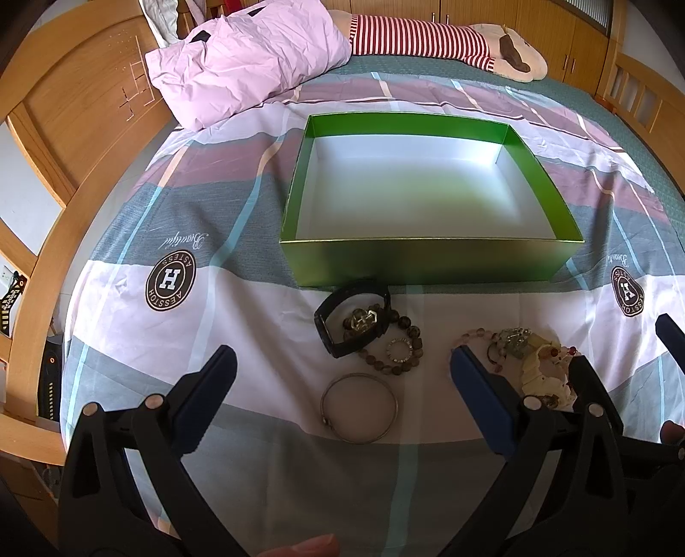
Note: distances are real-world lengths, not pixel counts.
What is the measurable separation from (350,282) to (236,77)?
1.748 feet

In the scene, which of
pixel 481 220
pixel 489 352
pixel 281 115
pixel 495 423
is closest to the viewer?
pixel 495 423

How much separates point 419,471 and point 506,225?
272 mm

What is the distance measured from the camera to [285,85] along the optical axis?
19.35 inches

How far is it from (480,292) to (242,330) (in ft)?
0.730

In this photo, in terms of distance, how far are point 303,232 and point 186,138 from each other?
0.441m

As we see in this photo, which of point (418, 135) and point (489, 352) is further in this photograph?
point (418, 135)

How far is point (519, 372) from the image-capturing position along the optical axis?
0.602 feet

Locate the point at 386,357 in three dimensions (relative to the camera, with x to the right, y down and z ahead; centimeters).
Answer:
(3.6, 7.0, 20.6)

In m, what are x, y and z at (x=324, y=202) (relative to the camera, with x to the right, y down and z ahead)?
(-0.021, -0.082, 0.299)

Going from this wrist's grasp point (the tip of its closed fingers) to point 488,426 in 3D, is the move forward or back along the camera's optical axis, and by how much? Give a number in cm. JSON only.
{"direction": "back", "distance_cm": 6.3}

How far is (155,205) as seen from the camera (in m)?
0.338

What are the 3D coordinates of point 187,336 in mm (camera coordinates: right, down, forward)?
(-156, 64, 227)

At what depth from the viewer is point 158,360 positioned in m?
0.214

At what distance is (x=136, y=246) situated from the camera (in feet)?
0.979

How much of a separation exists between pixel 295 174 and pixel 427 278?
0.150m

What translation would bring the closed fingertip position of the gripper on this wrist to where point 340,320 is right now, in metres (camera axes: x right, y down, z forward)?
(-0.001, 0.007, 0.096)

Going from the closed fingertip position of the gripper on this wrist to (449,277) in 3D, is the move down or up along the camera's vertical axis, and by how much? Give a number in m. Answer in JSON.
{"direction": "up", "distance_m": 0.030}

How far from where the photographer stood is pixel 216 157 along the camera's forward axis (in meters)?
0.386

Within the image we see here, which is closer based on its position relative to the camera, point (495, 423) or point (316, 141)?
point (495, 423)

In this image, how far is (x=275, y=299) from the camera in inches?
9.48

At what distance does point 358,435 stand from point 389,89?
0.617 meters

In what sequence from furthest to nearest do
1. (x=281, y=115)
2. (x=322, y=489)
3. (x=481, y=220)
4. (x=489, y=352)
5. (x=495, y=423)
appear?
(x=281, y=115)
(x=481, y=220)
(x=489, y=352)
(x=322, y=489)
(x=495, y=423)

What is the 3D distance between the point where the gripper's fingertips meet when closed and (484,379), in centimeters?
7.3

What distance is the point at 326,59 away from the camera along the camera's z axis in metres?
0.524

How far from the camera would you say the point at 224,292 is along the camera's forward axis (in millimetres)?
241

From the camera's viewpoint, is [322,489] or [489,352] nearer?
[322,489]
